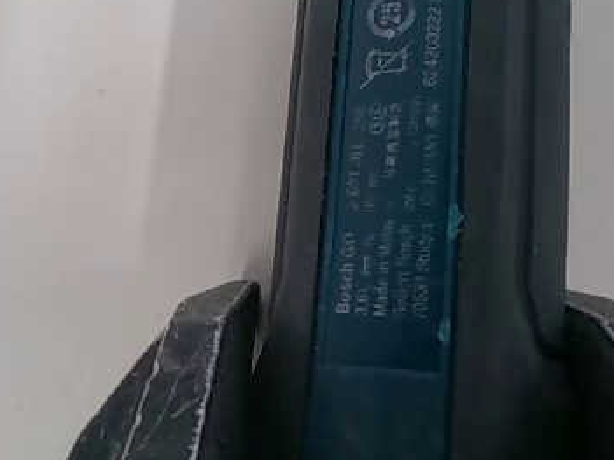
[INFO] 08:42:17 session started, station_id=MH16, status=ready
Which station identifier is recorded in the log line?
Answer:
The recorded station identifier is MH16.
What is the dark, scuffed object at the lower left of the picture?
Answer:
A gripper finger
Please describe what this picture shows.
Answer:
A dark teal and black Bosch device with a worn printed label is seen up close between two dark, scuffed gripper fingers, against a pale surface.
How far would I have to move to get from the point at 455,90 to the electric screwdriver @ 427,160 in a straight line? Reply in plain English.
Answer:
I'd say 9 mm.
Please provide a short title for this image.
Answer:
Close-Up of a Worn Label
